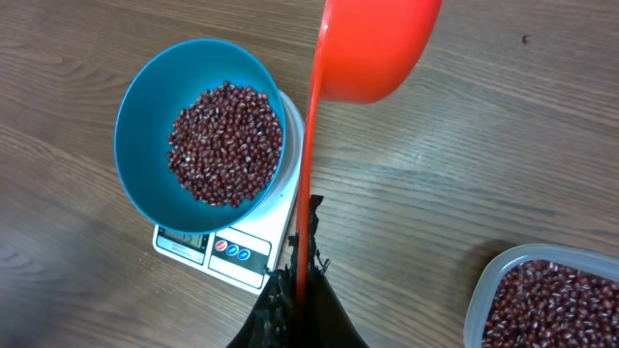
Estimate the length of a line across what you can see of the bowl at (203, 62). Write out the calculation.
Physical size ≈ 16.7 cm
Edge pixels: (200, 39), (200, 233)
Size in the image = 233 - 39 = 194 px
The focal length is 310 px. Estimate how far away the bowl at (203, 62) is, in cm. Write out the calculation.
Distance = focal length · physical size / size in the image = 310 · 16.7 / 194 = 26.7 cm
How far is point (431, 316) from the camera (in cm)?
30.4
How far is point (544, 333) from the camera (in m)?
0.258
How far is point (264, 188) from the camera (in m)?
0.305
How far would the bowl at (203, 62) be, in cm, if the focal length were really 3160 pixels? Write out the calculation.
Distance = focal length · physical size / size in the image = 3160 · 16.7 / 194 = 272.0 cm
